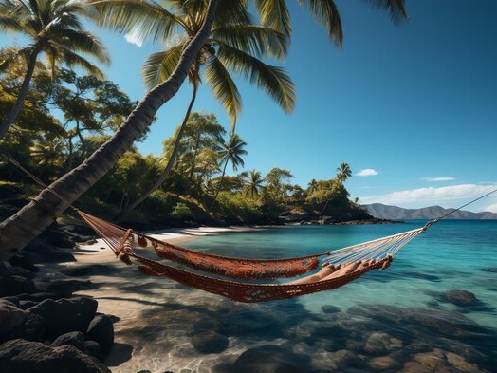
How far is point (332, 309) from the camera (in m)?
4.566
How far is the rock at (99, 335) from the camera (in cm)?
268.4
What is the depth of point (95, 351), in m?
2.453
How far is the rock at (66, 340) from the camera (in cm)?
229.9
